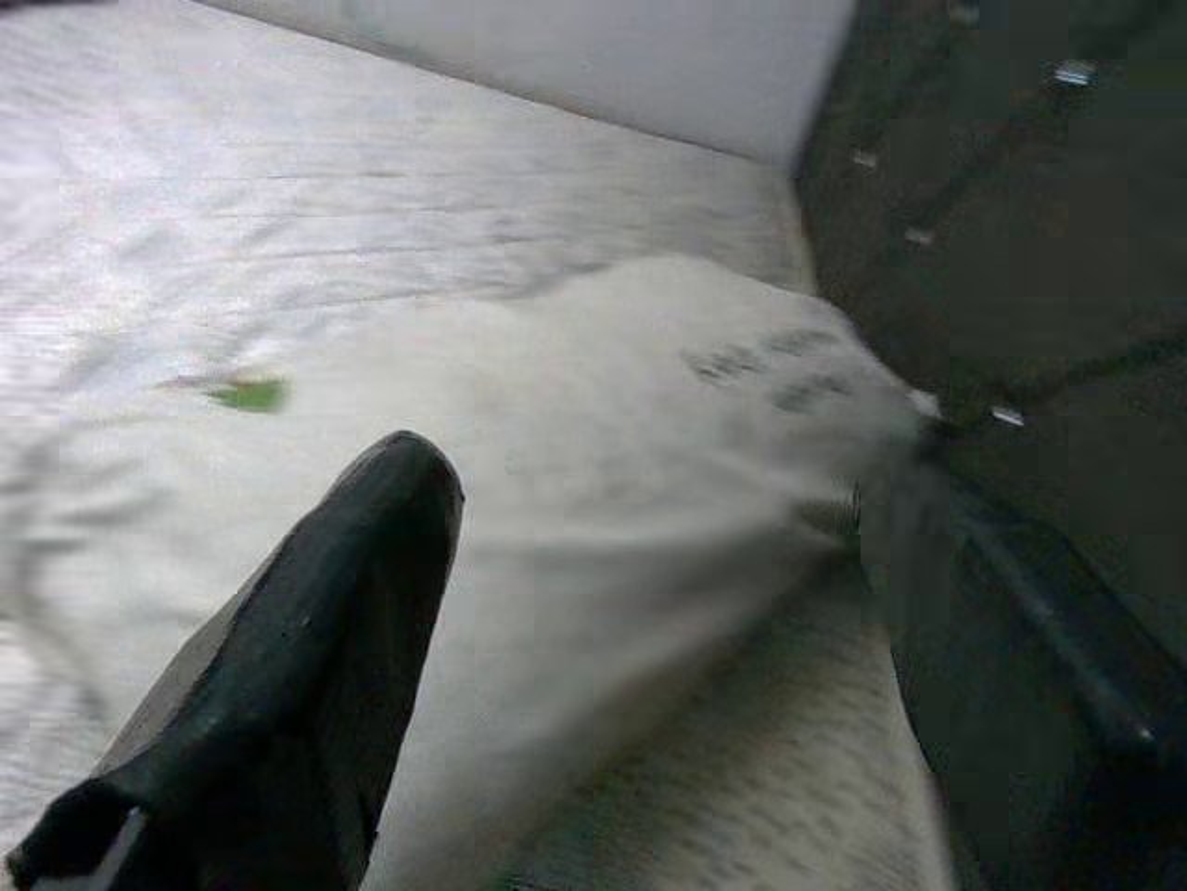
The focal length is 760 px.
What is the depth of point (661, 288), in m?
0.557
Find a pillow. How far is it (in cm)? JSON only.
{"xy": [661, 426], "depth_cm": 42.7}
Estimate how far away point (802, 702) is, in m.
0.498
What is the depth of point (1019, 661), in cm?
6.8
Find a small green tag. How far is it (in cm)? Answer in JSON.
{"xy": [262, 398], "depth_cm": 40.6}
